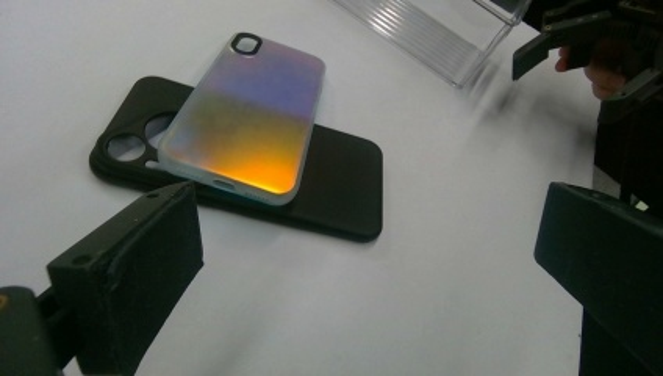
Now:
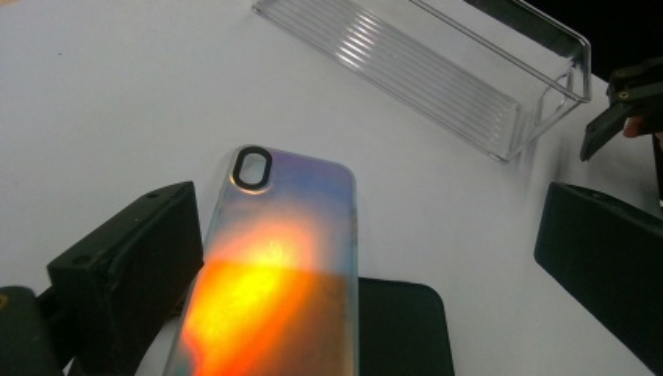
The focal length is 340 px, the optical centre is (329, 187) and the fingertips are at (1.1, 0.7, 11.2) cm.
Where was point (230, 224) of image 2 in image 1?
[225, 72]
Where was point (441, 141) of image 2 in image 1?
[405, 63]
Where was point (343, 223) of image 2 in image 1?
[309, 93]
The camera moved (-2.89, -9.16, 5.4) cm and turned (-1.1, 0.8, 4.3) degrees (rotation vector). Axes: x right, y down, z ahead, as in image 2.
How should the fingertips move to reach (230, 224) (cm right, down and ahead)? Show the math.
In image 1: (225, 72)
Lens distortion: small
With the camera's turn undone = (225, 72) rotated by (1.1, -0.8, -4.3) degrees = (210, 73)
Shift in y = 73 − 224 = -151 px
Pixels from centre = 73 − 187 = -114 px
Depth = (focal length × move down − pixels from centre × move ahead) ÷ shift = (340 × (-9.16) − (-114) × 5.4) ÷ (-151) = (-3114.4 − (-615.6)) ÷ (-151) = -2498.8 ÷ (-151) = 16.5 cm
Right of the camera = (x − centre x) × depth ÷ focal length = (230 − 329) × 16.5 ÷ 340 = -4.8 cm
Down from the camera = (y − centre y) × depth ÷ focal length = (224 − 187) × 16.5 ÷ 340 = 1.8 cm
From the fingertips = (right, down, depth) − fingertips = (-4.8, 1.8, 16.5) − (1.1, 0.7, 11.2) = (-5.9, 1.1, 5.3) cm
Between the fingers? no
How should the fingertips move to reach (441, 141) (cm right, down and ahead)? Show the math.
In image 1: (405, 63)
Lens distortion: small
With the camera's turn undone = (405, 63) rotated by (1.1, -0.8, -4.3) degrees = (391, 51)
Shift in y = 51 − 141 = -90 px
Pixels from centre = 51 − 187 = -136 px
Depth = (focal length × move down − pixels from centre × move ahead) ÷ shift = (340 × (-9.16) − (-136) × 5.4) ÷ (-90) = (-3114.4 − (-734.4)) ÷ (-90) = -2380 ÷ (-90) = 26.4 cm
Right of the camera = (x − centre x) × depth ÷ focal length = (441 − 329) × 26.4 ÷ 340 = 8.7 cm
Down from the camera = (y − centre y) × depth ÷ focal length = (141 − 187) × 26.4 ÷ 340 = -3.6 cm
From the fingertips = (right, down, depth) − fingertips = (8.7, -3.6, 26.4) − (1.1, 0.7, 11.2) = (7.6, -4.3, 15.2) cm
Between the fingers? no
